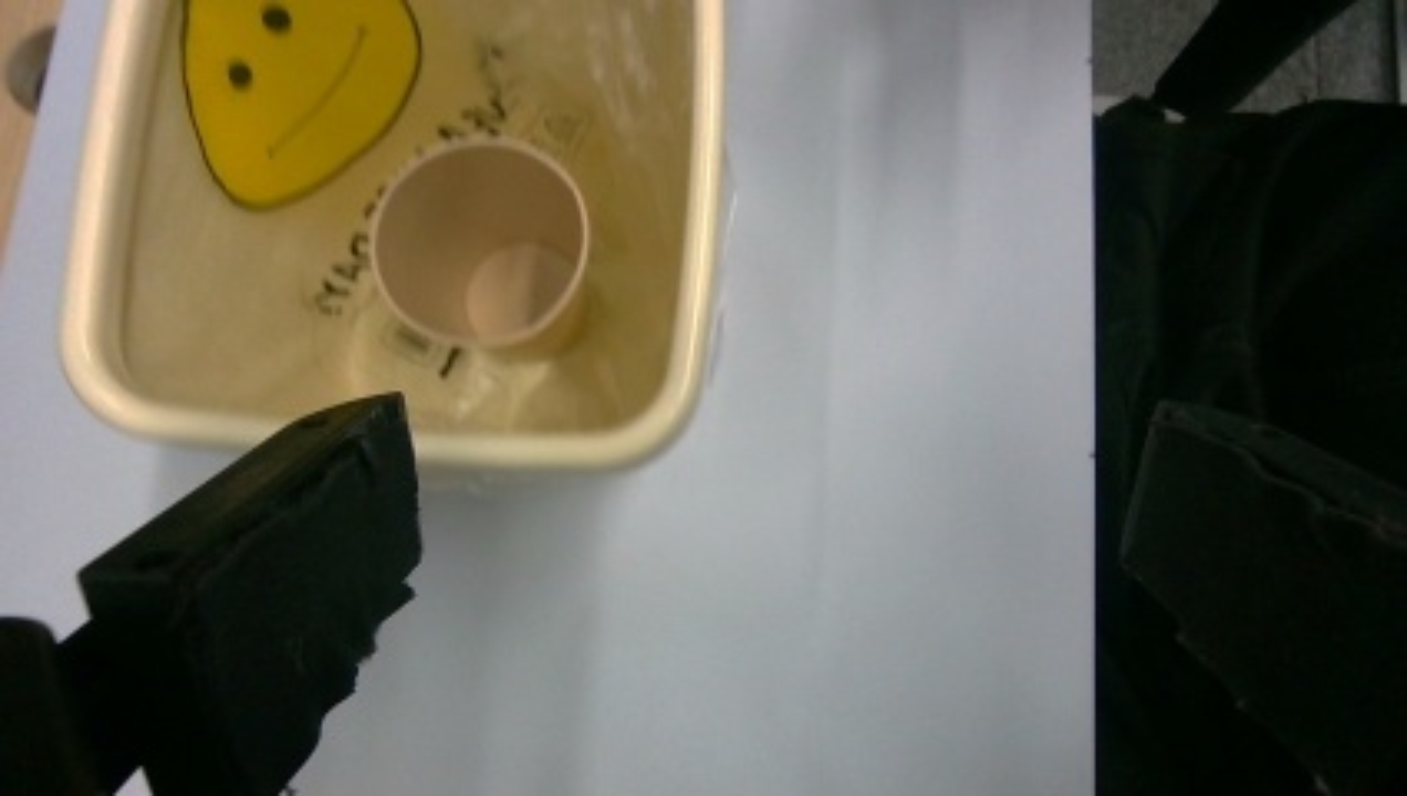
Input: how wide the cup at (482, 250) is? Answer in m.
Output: about 0.085 m
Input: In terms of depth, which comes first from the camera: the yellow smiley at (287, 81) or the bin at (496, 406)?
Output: the yellow smiley
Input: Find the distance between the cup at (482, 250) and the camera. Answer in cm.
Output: about 31.1 cm
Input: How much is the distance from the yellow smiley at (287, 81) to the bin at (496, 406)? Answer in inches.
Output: about 5.6 in
